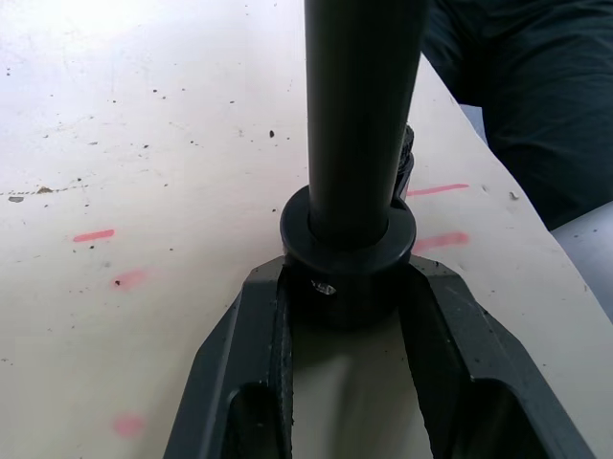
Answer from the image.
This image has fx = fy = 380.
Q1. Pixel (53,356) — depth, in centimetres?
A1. 9.9 cm

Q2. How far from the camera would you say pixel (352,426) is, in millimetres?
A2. 88 mm

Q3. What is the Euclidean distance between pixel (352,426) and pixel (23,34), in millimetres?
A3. 244 mm

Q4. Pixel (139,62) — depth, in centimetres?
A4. 18.4 cm

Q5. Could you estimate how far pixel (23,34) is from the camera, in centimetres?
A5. 19.6 cm

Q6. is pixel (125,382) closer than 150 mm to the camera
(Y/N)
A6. Y

